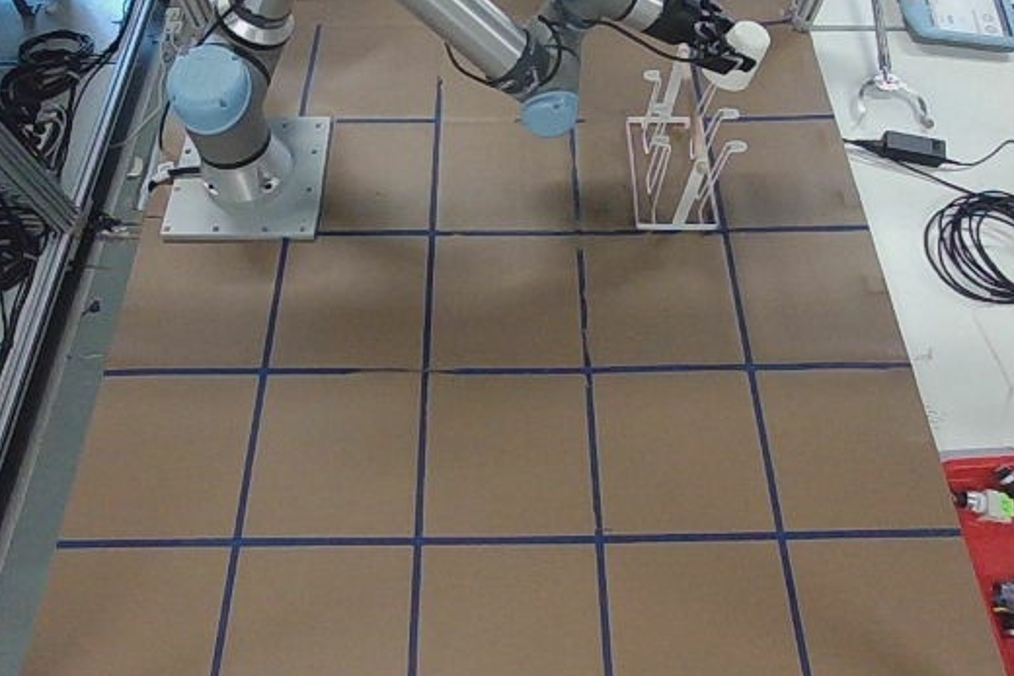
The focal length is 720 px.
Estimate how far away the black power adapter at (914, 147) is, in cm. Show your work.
Actual size ≈ 11.7 cm
Edge pixels: (883, 143), (946, 151)
Apparent size = √((946 - 883)² + (151 - 143)²) = 64 px
Distance = focal length × actual size / apparent size = 720 × 11.7 / 64 = 131.6 cm
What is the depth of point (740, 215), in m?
1.188
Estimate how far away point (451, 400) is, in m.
1.039
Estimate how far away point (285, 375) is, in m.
1.059
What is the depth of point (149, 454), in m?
1.003
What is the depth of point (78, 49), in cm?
229.1
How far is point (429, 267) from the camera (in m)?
1.148
